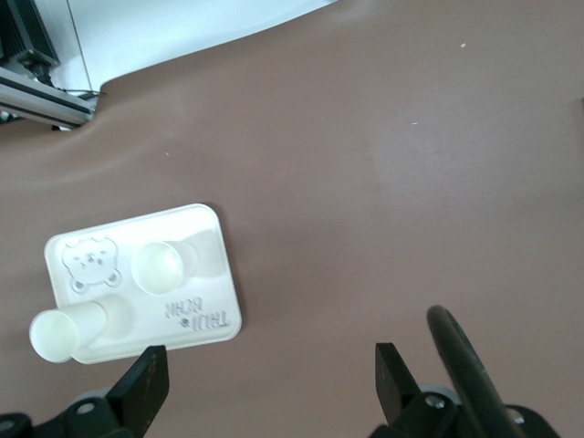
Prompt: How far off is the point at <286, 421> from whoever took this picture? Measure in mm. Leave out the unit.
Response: 568

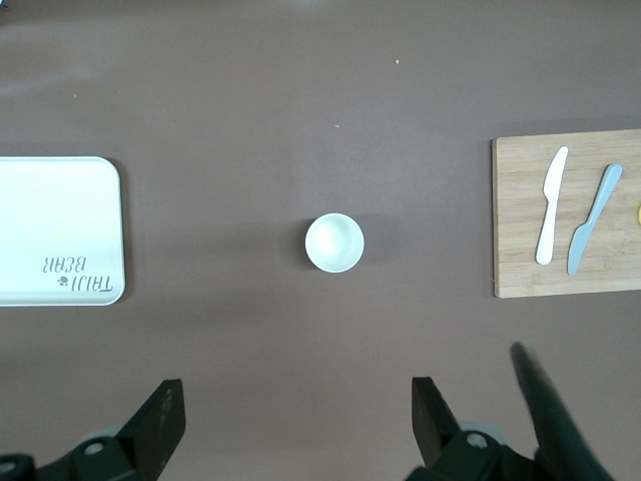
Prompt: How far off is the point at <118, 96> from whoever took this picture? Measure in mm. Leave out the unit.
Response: 558

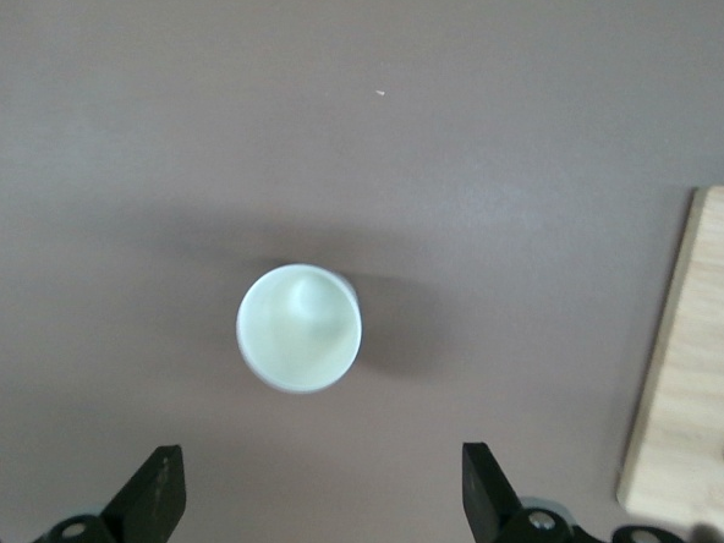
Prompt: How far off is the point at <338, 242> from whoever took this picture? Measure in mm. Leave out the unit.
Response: 358

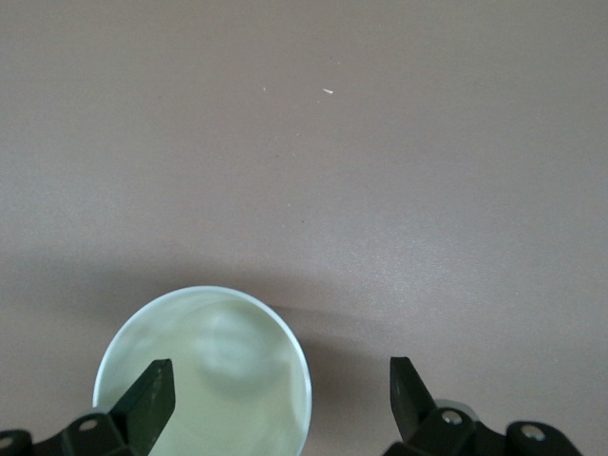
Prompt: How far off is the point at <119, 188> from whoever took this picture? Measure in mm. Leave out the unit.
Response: 219

